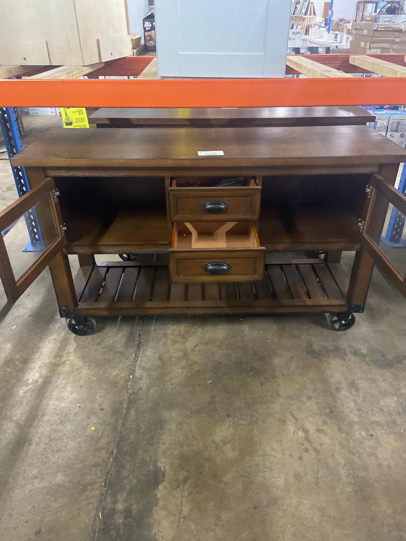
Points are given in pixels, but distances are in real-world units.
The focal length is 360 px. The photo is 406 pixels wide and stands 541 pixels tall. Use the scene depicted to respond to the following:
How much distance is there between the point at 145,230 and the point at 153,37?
4222 millimetres

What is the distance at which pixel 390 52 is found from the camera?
2914 millimetres

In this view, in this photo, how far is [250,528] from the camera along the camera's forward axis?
1.19m

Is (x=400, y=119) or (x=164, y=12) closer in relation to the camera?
(x=164, y=12)

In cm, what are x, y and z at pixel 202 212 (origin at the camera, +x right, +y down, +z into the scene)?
(0, -24, 152)

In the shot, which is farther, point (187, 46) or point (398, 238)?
point (398, 238)

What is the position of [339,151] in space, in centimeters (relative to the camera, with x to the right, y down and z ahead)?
(56, -49, 149)

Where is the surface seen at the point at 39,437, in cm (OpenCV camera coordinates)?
(-65, 67, 145)

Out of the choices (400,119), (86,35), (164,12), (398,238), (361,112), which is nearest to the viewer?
(164,12)

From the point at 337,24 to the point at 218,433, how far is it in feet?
26.6

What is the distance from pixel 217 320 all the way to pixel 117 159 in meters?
1.01

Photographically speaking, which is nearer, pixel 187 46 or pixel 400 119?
pixel 187 46

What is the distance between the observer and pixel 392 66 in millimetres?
1312

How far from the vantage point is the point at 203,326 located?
1.98 m

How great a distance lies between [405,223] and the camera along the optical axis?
8.52 ft

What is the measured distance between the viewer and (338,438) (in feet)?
4.72

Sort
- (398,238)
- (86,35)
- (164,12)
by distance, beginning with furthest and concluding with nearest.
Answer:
(398,238) → (86,35) → (164,12)

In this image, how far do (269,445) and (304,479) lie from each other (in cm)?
16

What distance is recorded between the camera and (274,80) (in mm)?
1125

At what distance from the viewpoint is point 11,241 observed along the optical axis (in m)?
2.78

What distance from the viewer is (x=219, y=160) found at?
1.43 meters

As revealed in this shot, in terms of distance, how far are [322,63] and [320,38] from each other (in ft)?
15.6

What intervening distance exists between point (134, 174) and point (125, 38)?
75cm
